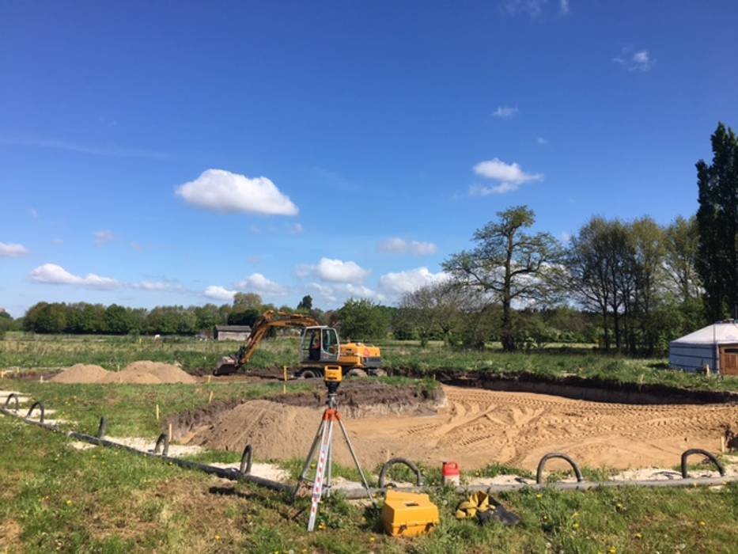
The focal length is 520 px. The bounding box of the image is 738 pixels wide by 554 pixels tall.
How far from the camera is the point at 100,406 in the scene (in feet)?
43.2

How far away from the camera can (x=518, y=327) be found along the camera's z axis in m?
39.9

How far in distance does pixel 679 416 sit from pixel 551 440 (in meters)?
4.78

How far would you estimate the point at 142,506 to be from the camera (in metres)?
5.92

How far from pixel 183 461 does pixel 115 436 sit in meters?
2.97

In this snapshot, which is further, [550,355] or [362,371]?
[550,355]

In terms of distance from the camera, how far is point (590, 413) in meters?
18.7

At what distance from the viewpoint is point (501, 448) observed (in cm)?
1383

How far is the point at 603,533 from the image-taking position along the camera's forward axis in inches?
220

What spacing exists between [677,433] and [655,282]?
91.7ft

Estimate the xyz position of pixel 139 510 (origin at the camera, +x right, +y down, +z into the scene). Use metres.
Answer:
(-2.57, 2.61, 5.82)

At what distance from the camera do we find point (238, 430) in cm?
1158

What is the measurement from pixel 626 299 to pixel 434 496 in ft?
125

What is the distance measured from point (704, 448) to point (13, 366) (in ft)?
97.2

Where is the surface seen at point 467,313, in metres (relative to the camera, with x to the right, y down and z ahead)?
(8.10, 2.95, 42.53)

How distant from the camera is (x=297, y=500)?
6.33m

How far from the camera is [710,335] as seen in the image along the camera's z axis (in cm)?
2434

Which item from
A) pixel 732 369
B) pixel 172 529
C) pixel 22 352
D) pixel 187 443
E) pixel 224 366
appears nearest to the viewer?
pixel 172 529

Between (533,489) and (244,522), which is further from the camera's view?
(533,489)

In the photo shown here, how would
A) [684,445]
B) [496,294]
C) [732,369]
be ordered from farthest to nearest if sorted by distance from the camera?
1. [496,294]
2. [732,369]
3. [684,445]

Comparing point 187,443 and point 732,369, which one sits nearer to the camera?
point 187,443

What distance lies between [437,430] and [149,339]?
1438 inches

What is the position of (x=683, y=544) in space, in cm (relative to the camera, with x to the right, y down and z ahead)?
(323, 275, 533)
